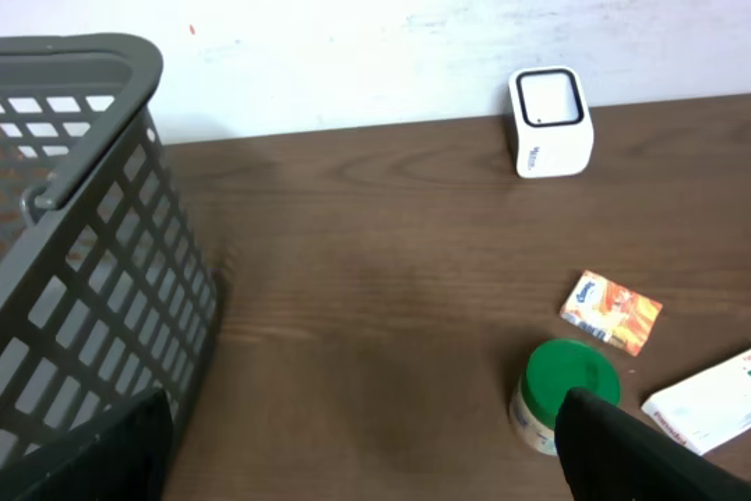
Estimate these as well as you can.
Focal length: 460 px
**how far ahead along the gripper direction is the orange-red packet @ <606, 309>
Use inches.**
11.0

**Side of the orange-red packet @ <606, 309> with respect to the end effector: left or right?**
right

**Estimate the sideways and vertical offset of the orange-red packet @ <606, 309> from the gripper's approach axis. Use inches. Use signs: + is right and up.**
[8.9, -6.2]

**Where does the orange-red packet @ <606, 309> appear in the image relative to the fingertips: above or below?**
above

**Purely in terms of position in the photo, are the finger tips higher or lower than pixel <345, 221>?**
lower

